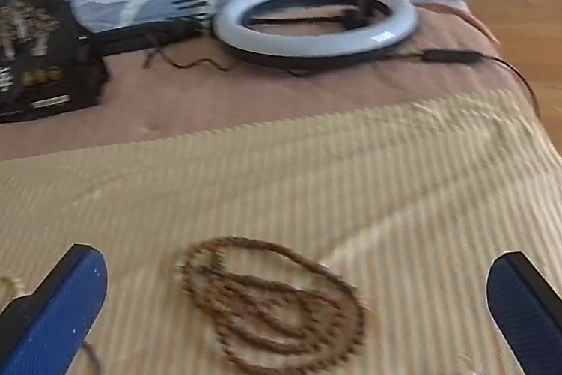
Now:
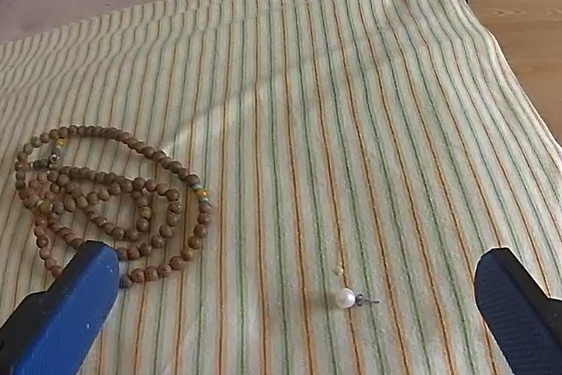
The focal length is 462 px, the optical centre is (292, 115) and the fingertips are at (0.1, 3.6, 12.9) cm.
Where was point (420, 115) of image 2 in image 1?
[518, 238]
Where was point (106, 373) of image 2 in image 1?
out of view
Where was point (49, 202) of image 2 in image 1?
[225, 305]
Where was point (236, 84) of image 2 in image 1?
[374, 209]
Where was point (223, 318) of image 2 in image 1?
out of view
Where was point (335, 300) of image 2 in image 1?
out of view
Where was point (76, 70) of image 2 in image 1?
[223, 183]
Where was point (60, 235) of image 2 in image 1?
[238, 333]
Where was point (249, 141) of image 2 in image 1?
[391, 259]
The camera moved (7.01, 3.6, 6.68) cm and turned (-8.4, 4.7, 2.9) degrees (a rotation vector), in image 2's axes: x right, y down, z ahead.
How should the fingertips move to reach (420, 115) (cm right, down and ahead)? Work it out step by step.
In image 1: (518, 238)
Lens distortion: too large to triangulate
Depth by eye ≈ 25.2 cm
Right of the camera ≈ 7.2 cm
Down from the camera ≈ 0.0 cm
Offset = (right, down, depth) − fingertips = (7.2, 0.0, 25.2) − (0.1, 3.6, 12.9) = (7.1, -3.6, 12.3) cm
Would closing now pinch that exact spot? no
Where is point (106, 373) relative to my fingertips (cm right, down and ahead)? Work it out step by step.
In image 1: out of view, so can't triangulate
Depth by eye ≈ 16.6 cm
Right of the camera ≈ -8.1 cm
Down from the camera ≈ 11.2 cm
Offset = (right, down, depth) − fingertips = (-8.1, 11.2, 16.6) − (0.1, 3.6, 12.9) = (-8.2, 7.6, 3.7) cm
Would closing now pinch that exact spot? no
